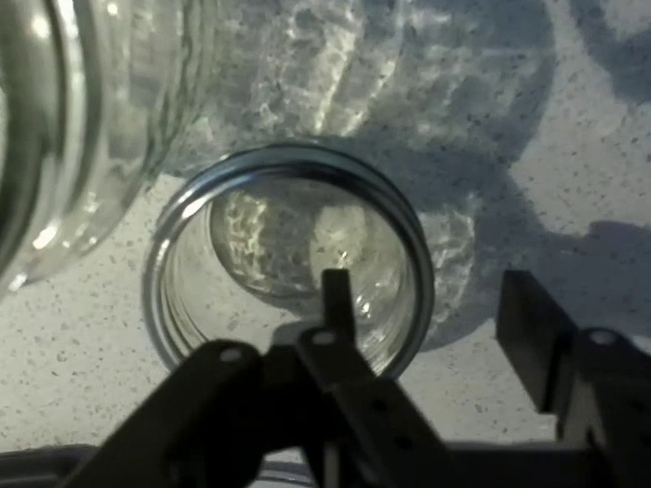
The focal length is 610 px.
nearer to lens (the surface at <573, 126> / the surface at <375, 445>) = The surface at <375, 445>
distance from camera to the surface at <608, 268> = 26 cm
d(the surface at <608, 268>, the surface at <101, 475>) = 23 cm
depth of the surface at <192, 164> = 23 cm
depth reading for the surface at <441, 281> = 26 cm
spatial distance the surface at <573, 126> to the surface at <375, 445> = 19 cm
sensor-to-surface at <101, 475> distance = 9 cm
